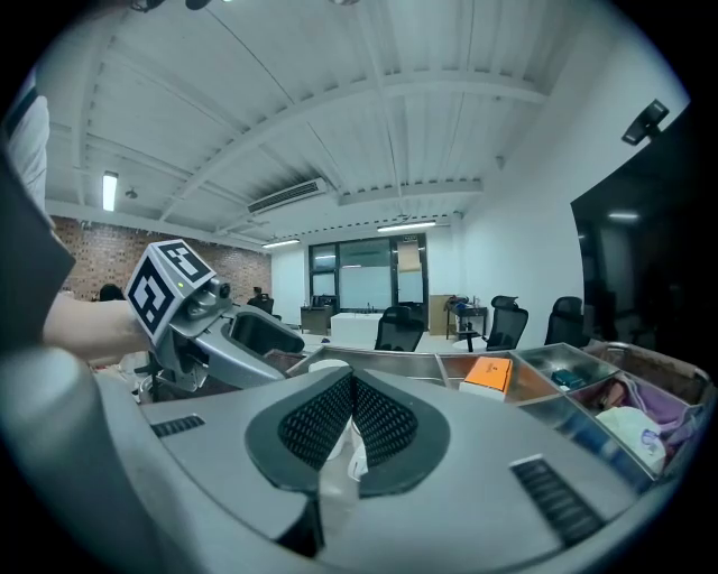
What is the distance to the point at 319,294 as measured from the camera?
444.3cm

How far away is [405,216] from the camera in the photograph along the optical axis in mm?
3605

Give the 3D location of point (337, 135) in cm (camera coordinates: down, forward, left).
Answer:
(-161.8, 149.2, 18.3)

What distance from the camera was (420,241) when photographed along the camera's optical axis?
3889 mm

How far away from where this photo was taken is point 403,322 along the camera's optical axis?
151.1 centimetres

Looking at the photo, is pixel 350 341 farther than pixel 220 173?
Yes

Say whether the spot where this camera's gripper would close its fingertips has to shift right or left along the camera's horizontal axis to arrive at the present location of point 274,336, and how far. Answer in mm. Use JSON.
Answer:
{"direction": "left", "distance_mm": 104}

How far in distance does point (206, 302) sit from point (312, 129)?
6.773 feet

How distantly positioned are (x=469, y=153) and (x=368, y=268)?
10.266ft

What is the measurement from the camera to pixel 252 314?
0.681ft

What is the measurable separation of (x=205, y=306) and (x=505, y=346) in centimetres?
189.1

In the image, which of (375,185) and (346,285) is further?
(346,285)

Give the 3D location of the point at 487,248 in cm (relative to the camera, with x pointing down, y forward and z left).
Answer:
(-54.9, 222.5, -209.3)

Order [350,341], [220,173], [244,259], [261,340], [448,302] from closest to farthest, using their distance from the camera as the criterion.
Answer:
1. [261,340]
2. [220,173]
3. [448,302]
4. [350,341]
5. [244,259]

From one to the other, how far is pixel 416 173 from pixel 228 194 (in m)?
3.057

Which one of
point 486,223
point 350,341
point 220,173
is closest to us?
point 220,173

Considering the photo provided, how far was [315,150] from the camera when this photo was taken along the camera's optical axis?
1.720 meters

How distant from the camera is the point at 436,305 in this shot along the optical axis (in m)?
3.495

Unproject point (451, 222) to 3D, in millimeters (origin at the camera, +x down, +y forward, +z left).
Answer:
(-1365, 3370, -2188)

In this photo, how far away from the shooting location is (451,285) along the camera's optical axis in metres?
3.492

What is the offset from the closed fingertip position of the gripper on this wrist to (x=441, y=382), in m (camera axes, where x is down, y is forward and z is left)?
(0.150, 0.186, -0.185)

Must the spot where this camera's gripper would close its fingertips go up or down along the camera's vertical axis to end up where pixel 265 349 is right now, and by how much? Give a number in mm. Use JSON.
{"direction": "down", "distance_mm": 41}

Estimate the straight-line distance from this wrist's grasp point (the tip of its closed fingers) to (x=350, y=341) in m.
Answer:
3.800

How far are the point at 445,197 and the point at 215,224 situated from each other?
489.5 cm

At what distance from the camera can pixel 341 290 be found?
4380 mm

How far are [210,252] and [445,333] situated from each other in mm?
5844

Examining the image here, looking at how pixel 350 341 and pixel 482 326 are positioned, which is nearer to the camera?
pixel 482 326
